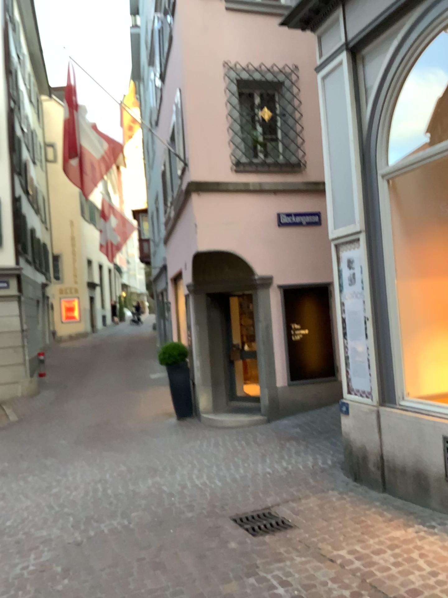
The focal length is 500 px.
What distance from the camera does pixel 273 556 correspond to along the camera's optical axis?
345 centimetres

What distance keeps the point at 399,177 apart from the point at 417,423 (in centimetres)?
219

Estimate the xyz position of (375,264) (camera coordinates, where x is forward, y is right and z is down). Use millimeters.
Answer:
(4570, 1394, -260)

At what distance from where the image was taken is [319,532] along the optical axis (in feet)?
12.5

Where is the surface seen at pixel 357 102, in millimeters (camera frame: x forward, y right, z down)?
(4875, 1306, -1846)

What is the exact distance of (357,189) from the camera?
4.81 m

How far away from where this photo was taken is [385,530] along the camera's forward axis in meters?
3.71

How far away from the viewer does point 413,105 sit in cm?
447

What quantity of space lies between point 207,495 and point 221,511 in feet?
1.49

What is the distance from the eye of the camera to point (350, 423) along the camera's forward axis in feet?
15.6

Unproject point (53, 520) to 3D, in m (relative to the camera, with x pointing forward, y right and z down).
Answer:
(4.57, -1.55, 2.09)

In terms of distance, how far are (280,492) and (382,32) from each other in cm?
427

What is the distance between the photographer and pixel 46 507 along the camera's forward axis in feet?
16.2

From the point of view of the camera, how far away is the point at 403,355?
4.51 metres

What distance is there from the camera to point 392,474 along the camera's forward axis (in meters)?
4.36

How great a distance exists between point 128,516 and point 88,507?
1.86ft

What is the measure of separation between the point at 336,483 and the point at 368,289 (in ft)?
6.26
